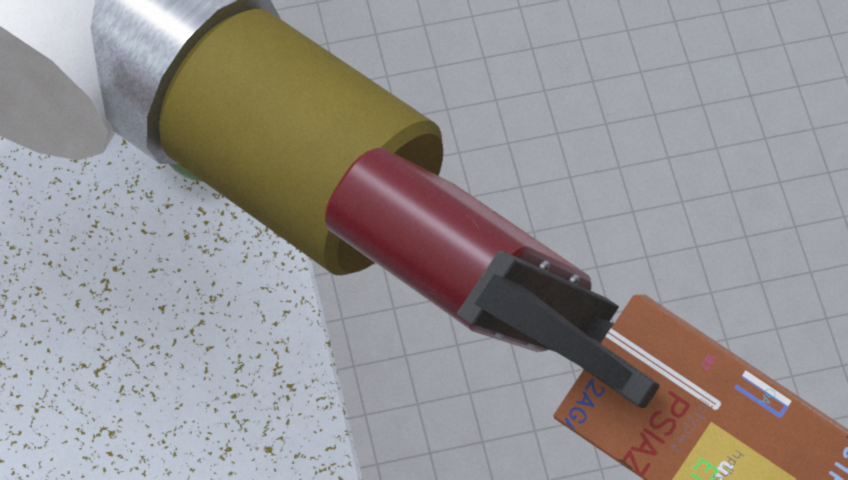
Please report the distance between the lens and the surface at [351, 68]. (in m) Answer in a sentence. The surface at [351, 68] has a depth from the camera of 0.73 metres.
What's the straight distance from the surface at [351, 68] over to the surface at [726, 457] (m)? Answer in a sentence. The distance of the surface at [351, 68] from the surface at [726, 457] is about 0.18 metres.
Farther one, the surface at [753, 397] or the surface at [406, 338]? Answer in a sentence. Given the surface at [753, 397] and the surface at [406, 338], the farther one from the lens is the surface at [406, 338].
